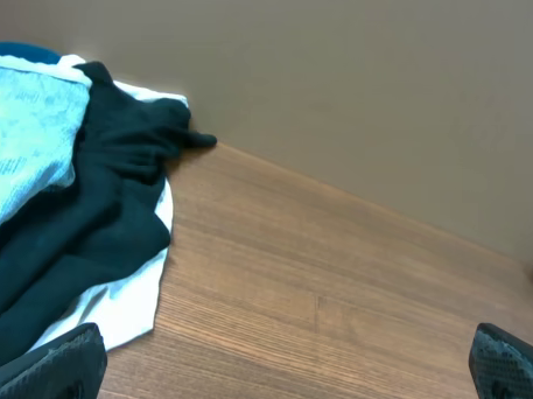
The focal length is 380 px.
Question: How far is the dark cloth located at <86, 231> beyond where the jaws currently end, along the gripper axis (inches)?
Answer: Still 6.9 inches.

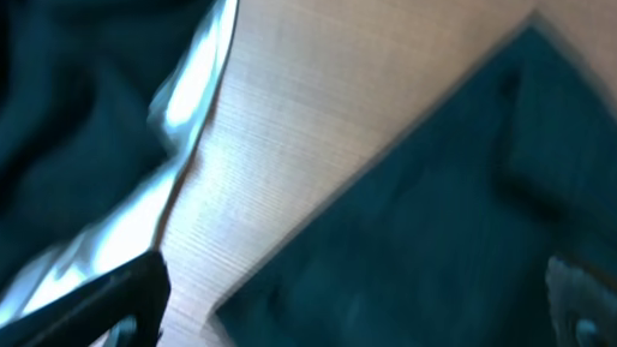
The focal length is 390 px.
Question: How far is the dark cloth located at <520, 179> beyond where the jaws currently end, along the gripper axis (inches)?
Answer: Still 5.2 inches.

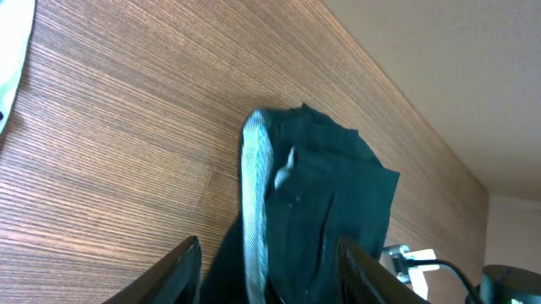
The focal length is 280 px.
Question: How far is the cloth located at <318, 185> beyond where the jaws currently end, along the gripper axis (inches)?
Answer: Still 7.0 inches.

